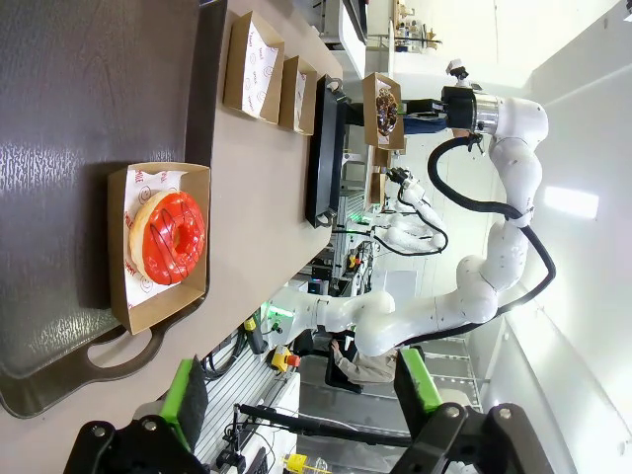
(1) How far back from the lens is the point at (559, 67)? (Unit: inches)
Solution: Its depth is about 98.3in.
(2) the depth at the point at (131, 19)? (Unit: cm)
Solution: The point at (131, 19) sits about 25.0cm away.
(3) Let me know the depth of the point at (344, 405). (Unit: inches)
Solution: 146.1in.
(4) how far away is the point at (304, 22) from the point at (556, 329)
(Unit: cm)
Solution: Straight line: 285.7cm.
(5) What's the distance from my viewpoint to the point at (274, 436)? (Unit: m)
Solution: That's 1.066m.
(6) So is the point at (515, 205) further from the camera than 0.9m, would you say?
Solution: No
